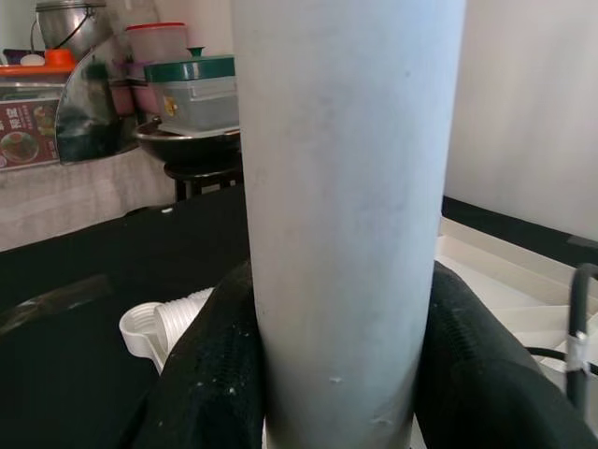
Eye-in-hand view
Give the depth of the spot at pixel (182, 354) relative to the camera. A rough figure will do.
The estimated depth of the spot at pixel (182, 354) from the camera is 0.06 m.
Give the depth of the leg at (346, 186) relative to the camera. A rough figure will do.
The estimated depth of the leg at (346, 186) from the camera is 0.05 m.
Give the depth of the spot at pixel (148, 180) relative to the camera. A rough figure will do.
The estimated depth of the spot at pixel (148, 180) from the camera is 1.17 m.
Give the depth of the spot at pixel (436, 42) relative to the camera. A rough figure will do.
The estimated depth of the spot at pixel (436, 42) from the camera is 0.05 m.
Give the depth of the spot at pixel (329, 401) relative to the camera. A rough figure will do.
The estimated depth of the spot at pixel (329, 401) from the camera is 0.06 m.
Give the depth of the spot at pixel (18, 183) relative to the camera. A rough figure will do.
The estimated depth of the spot at pixel (18, 183) from the camera is 0.98 m.
